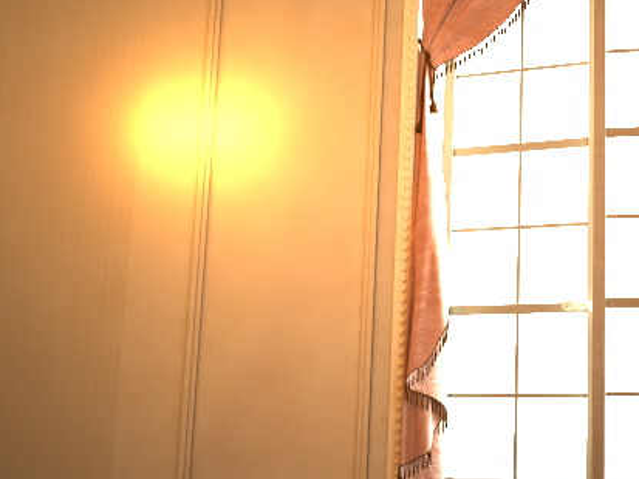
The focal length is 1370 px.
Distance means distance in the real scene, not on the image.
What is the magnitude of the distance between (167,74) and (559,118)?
153 centimetres

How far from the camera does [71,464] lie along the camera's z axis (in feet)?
16.9

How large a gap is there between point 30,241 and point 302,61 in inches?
48.6

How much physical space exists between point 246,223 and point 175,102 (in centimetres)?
56

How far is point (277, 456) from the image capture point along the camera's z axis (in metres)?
5.07

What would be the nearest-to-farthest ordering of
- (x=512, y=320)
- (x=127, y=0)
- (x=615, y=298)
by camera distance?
1. (x=615, y=298)
2. (x=512, y=320)
3. (x=127, y=0)

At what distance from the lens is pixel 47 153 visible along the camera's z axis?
5321 mm

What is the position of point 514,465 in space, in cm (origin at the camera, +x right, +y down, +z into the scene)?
(71, 82, 500)

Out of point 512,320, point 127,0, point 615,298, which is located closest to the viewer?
point 615,298

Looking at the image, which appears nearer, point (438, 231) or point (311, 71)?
point (438, 231)

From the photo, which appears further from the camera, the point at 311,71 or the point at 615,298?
the point at 311,71

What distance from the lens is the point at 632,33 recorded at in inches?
195

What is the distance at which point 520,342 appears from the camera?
16.7 ft

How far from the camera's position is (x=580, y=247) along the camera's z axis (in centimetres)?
501

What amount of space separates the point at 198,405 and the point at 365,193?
1.00m

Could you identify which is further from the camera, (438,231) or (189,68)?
(189,68)

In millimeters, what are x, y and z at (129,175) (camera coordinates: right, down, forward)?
(-722, -248, 5312)

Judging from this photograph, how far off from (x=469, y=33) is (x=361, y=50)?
43cm

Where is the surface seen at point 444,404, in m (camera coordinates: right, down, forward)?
(0.45, 0.59, 4.92)

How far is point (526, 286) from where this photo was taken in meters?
5.10

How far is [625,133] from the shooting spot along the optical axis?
4884 millimetres

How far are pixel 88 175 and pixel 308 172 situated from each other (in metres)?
0.84

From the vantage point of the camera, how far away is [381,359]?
5.04 meters
